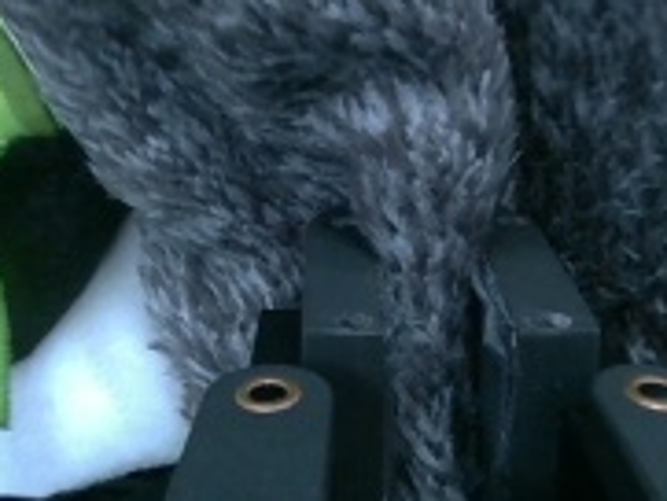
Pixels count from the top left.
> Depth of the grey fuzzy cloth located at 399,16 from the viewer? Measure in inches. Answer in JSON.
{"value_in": 3.2}
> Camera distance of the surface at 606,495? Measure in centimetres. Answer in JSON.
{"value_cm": 6.7}
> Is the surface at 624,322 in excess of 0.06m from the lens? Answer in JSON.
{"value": true}
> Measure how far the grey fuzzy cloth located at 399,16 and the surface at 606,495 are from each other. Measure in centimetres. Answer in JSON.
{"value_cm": 4.9}
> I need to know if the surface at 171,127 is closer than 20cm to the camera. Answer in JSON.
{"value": true}
